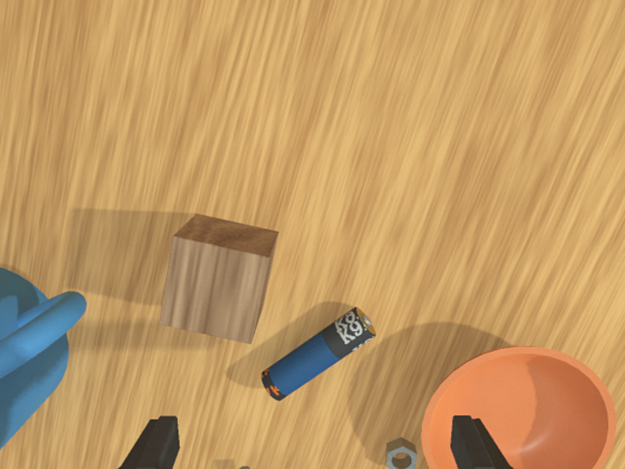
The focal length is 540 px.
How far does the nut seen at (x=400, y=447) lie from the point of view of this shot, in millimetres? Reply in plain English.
It's about 235 millimeters away.

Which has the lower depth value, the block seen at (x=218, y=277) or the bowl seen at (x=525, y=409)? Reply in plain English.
The block is in front.

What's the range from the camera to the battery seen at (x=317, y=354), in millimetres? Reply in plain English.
It's roughly 217 millimeters from the lens.

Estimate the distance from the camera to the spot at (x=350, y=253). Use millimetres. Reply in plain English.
I'd say 219 millimeters.

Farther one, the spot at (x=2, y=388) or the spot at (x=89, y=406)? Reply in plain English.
The spot at (x=89, y=406).

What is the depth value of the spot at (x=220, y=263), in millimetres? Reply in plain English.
Around 186 millimeters.

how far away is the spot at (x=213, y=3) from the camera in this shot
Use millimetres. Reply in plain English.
It's about 196 millimeters away.

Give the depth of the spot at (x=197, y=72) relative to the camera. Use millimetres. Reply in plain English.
About 202 millimeters.

